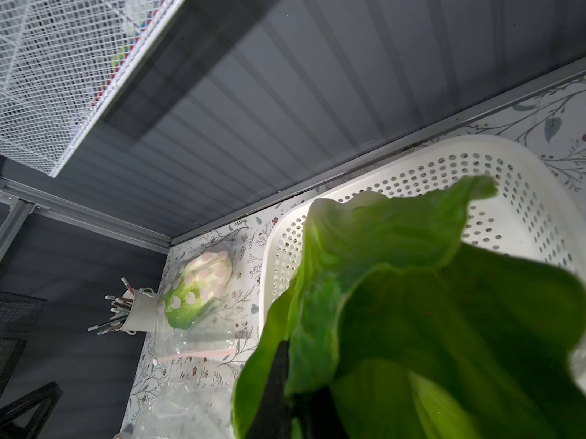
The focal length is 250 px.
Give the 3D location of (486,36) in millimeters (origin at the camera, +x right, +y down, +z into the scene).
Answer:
(237, -208, 290)

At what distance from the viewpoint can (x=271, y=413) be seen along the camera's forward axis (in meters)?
0.06

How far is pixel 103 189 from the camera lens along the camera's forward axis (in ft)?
2.10

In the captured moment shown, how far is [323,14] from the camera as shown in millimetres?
285

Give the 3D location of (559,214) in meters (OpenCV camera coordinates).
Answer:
(0.225, -0.004, 0.201)

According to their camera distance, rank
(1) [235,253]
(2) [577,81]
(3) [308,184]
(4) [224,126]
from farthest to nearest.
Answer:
1. (1) [235,253]
2. (3) [308,184]
3. (4) [224,126]
4. (2) [577,81]

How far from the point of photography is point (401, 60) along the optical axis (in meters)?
0.32

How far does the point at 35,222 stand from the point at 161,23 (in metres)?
0.77

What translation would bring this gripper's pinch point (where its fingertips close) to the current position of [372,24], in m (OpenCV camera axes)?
(0.092, -0.267, 0.193)

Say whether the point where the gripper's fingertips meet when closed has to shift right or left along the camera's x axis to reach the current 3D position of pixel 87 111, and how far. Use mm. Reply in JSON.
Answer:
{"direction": "left", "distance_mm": 221}

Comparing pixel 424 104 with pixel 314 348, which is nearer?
pixel 314 348

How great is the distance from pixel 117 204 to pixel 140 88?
433 millimetres

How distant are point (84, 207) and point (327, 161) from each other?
70.6 cm

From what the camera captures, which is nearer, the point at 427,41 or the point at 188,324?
the point at 427,41

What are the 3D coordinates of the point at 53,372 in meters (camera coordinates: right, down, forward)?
(-0.594, 0.356, 0.635)

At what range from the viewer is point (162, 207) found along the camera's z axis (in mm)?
707

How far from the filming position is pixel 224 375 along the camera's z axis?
0.49m

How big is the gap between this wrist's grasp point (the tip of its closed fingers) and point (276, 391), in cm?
2.8

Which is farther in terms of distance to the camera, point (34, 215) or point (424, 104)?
point (34, 215)

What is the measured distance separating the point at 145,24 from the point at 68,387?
2.762ft

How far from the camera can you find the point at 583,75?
0.948ft

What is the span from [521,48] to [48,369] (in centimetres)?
109.7

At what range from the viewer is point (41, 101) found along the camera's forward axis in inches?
11.14

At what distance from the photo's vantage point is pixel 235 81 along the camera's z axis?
14.43 inches

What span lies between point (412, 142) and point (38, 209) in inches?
36.22

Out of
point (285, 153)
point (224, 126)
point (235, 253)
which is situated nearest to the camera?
point (224, 126)

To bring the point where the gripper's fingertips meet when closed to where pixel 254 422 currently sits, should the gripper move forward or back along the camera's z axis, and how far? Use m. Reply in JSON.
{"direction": "back", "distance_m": 0.033}
